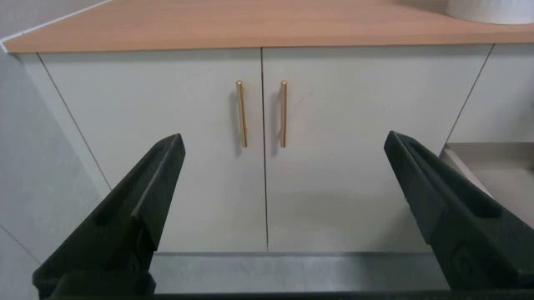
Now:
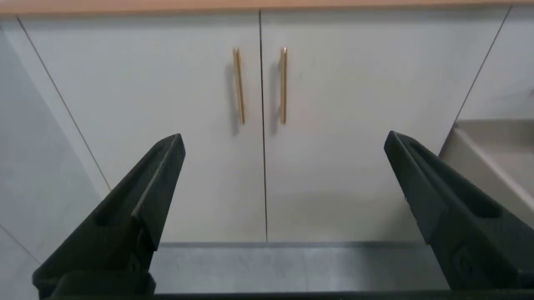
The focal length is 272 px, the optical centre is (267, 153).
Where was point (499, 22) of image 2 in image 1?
[483, 57]
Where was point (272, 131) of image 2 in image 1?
[272, 152]
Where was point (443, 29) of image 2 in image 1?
[432, 63]
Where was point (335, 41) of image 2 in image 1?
[331, 73]
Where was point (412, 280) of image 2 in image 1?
[407, 288]
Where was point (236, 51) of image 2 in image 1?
[239, 84]
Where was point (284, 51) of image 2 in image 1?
[283, 84]
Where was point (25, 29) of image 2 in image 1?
[44, 64]
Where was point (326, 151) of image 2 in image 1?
[324, 170]
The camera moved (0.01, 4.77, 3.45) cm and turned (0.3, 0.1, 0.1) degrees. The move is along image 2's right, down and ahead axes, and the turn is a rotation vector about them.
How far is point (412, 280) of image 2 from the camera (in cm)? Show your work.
Same point in image 1: (407, 288)
Lens distortion: small
With the camera's turn undone = (407, 288) rotated by (-0.3, -0.1, -0.1) degrees = (407, 289)
Shift in y = 289 − 280 = 9 px, too small to triangulate
Estimated depth ≈ 82.9 cm
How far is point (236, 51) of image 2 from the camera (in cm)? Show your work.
Same point in image 1: (239, 84)
Lens distortion: small
With the camera's turn undone = (239, 84) rotated by (-0.3, -0.1, -0.1) degrees = (238, 86)
Shift in y = 86 − 51 = 35 px
Pixels from centre = 86 − 153 = -67 px
Depth = (focal length × move down − pixels from centre × move ahead) ÷ shift = (272 × 4.77 − (-67) × 3.45) ÷ 35 = (1297.44 − (-231.15)) ÷ 35 = 1528.59 ÷ 35 = 43.7 cm
